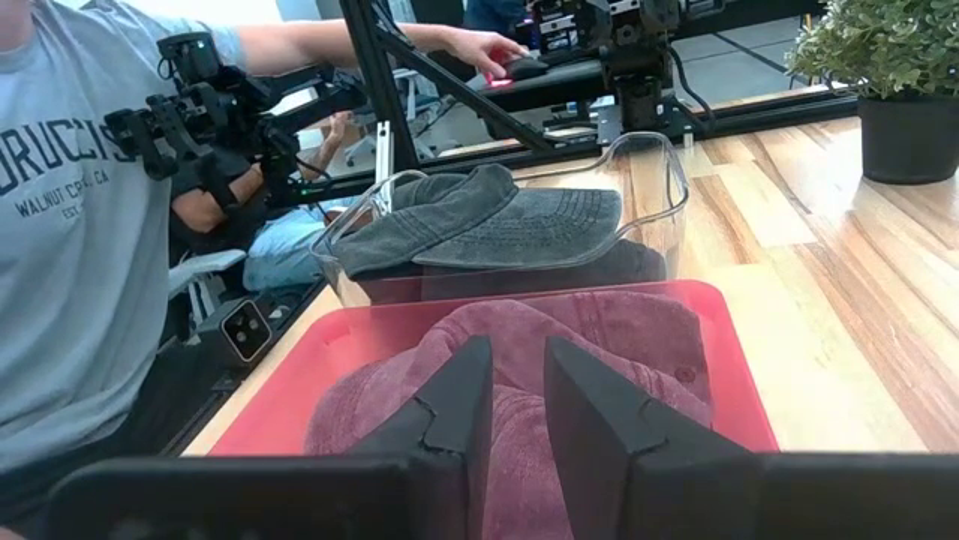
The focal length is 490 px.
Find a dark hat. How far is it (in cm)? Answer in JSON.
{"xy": [468, 222], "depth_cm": 31.7}
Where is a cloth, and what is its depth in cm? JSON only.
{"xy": [634, 329], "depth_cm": 23.4}
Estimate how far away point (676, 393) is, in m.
0.193
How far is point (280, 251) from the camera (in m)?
1.546
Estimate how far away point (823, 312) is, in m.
0.323
